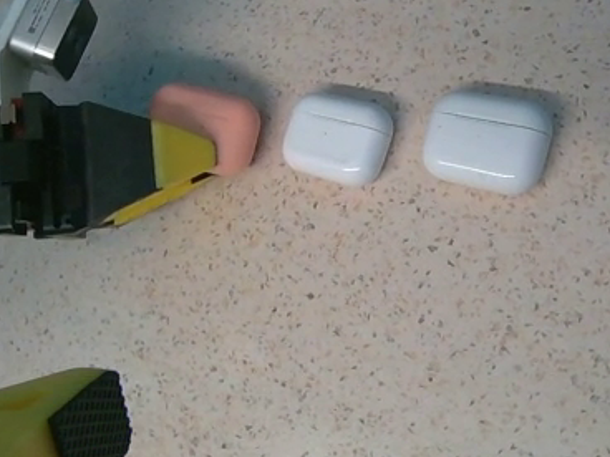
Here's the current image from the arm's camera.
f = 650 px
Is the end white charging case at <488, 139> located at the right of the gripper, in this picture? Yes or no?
Yes

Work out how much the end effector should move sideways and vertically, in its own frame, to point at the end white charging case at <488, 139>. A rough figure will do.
Right by 0.04 metres, down by 0.05 metres

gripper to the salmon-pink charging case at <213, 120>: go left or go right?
Left

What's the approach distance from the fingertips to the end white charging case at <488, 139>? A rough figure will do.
0.20 metres

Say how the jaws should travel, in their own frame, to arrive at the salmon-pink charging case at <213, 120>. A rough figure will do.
Left by 0.10 metres, down by 0.06 metres, forward by 0.26 metres

